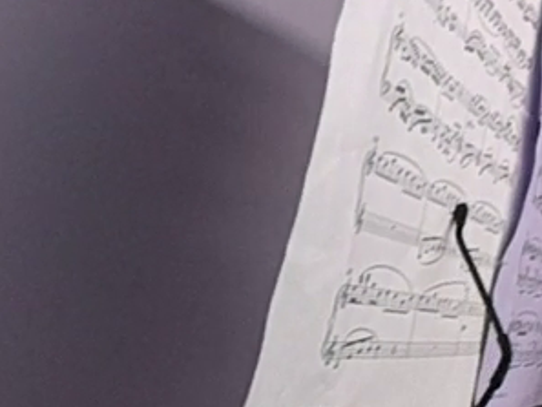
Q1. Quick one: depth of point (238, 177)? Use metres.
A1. 0.798 m

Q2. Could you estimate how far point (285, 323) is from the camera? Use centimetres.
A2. 19.0 cm

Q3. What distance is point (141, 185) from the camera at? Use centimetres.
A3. 71.1 cm

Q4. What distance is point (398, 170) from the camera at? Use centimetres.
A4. 22.9 cm

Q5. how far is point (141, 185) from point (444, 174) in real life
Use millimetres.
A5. 504 mm

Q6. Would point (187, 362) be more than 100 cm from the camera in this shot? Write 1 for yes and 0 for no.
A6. 0

